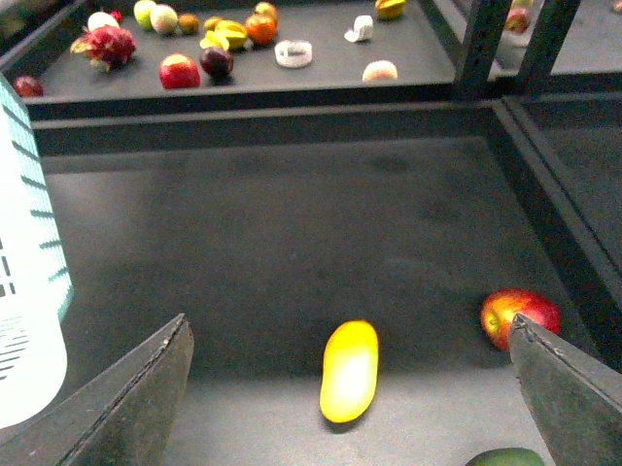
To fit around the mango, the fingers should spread 6 centimetres.
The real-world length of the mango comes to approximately 11 centimetres.
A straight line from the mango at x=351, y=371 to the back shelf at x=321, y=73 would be 77 centimetres long.
